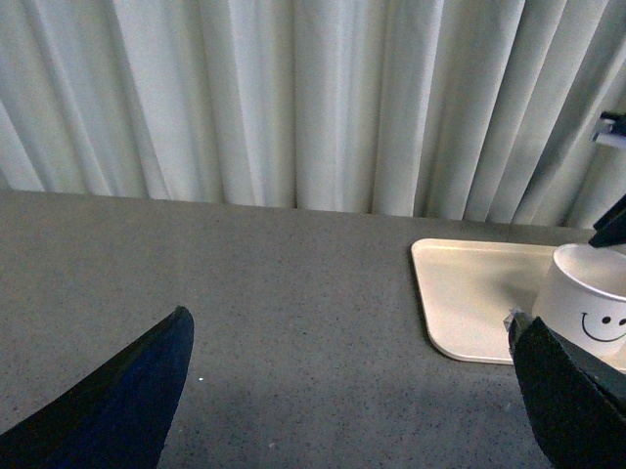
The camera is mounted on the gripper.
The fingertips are 234 millimetres off the table.
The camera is 303 millimetres above the table.
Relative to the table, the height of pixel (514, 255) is 0 millimetres.
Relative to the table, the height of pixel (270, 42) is 266 millimetres.
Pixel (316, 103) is 189 millimetres above the table.
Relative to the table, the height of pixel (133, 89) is 204 millimetres.
